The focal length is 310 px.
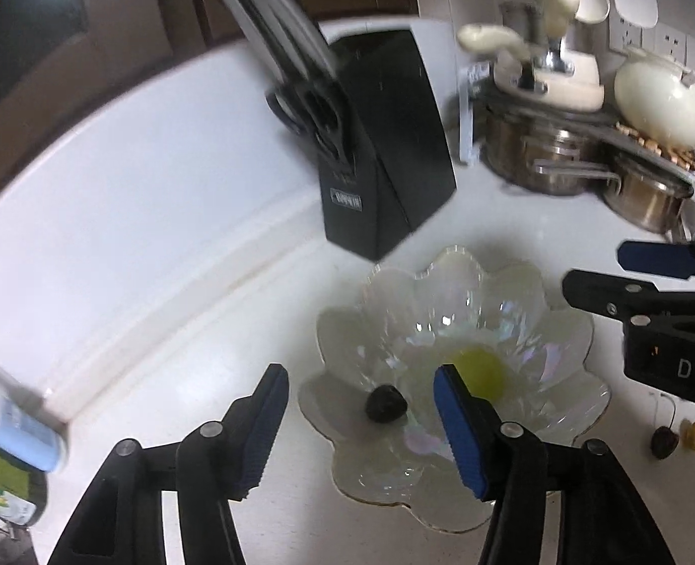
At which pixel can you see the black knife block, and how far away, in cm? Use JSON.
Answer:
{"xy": [389, 151], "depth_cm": 26.2}

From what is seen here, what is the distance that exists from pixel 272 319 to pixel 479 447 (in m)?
0.268

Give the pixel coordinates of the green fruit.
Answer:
(480, 371)

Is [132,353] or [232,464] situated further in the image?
[132,353]

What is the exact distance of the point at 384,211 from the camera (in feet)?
0.983

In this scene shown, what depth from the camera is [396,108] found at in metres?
0.240

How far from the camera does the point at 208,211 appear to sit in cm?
30.1

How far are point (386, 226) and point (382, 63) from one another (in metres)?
0.163

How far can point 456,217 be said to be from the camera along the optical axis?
370 mm

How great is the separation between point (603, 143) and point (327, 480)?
0.515 m

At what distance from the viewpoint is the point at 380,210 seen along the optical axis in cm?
29.4

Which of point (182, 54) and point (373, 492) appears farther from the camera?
point (182, 54)

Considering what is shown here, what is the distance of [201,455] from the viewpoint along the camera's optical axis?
0.203ft

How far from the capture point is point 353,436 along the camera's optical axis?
0.593ft

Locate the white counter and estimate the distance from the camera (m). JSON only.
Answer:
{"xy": [180, 377], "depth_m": 0.277}

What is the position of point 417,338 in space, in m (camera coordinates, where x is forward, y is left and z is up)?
(0.241, -0.056, -0.045)

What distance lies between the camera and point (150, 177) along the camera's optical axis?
0.240 metres

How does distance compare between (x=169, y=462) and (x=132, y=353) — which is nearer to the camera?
(x=169, y=462)

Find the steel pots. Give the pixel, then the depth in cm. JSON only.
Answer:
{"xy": [555, 160], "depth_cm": 32.4}

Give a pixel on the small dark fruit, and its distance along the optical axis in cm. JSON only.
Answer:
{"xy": [385, 403], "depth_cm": 19.9}

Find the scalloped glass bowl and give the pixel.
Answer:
[344,321]

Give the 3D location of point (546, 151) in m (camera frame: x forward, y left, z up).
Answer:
(0.327, -0.264, 0.179)

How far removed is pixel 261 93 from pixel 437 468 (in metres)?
0.360
